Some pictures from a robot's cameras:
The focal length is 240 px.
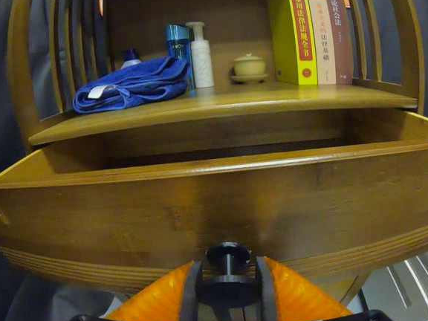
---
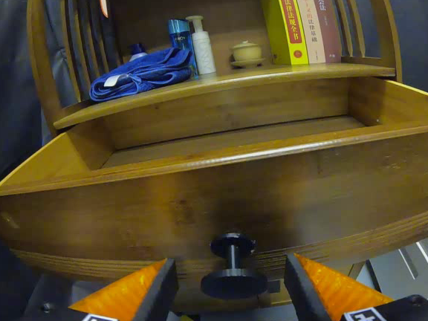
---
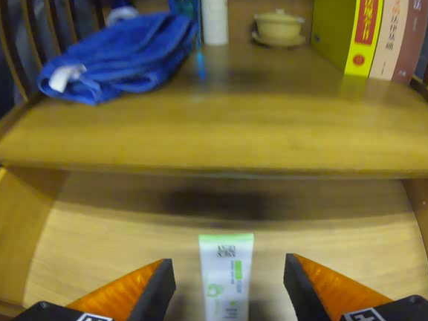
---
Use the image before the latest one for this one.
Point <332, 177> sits 12.0 centimetres from the camera.
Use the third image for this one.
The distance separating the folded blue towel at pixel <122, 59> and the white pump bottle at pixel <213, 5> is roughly 20.8 centimetres.
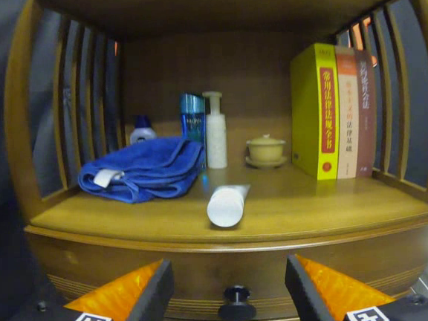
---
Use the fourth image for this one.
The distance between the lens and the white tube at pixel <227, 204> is 23.8 centimetres.
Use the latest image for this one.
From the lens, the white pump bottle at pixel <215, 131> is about 50.4 centimetres away.
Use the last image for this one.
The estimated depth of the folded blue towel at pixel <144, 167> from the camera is 33.2 centimetres.
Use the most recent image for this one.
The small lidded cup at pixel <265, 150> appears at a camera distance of 47.1 centimetres.
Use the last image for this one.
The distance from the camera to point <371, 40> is 35.2 centimetres.
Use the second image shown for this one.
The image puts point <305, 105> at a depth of 42.2 centimetres.
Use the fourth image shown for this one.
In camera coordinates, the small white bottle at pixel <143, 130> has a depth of 51.6 centimetres.
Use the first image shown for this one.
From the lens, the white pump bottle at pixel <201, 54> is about 49.3 centimetres away.
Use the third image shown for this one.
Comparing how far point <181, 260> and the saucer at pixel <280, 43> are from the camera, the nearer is point <181, 260>.
